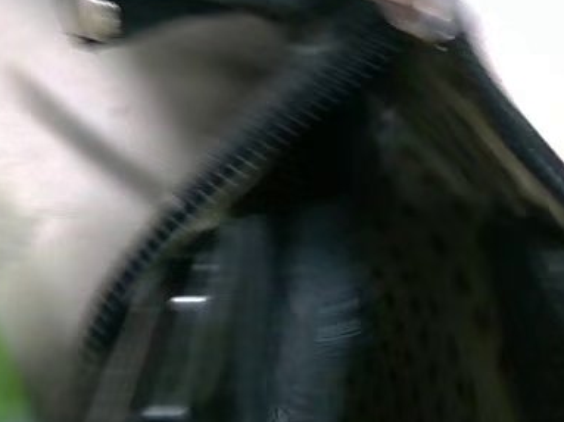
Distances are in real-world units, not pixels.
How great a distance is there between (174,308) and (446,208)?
0.05 m

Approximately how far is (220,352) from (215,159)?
1.03 inches

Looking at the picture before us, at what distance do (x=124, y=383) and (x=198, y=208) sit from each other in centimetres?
2.5

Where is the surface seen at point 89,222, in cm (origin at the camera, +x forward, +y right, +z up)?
(12.3, -4.0, -0.2)

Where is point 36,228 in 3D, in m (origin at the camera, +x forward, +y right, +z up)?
(0.114, -0.048, -0.003)

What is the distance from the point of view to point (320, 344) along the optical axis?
0.378 feet

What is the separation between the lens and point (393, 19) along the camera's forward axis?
2.95 inches

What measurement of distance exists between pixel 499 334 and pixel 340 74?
0.04 metres

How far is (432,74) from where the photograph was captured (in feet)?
0.25

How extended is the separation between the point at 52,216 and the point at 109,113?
24 millimetres

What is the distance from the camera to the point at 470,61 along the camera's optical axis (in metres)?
0.07

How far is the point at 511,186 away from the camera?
78mm

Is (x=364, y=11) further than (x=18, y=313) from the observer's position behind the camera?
No

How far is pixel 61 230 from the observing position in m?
0.12

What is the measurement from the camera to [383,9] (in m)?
0.08

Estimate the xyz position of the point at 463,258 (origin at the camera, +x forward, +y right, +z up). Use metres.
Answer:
(0.090, 0.029, -0.007)

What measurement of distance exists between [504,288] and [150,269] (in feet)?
0.15

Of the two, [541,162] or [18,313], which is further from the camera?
[18,313]

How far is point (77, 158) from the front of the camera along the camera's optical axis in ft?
0.39

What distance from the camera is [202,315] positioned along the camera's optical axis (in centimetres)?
6.6
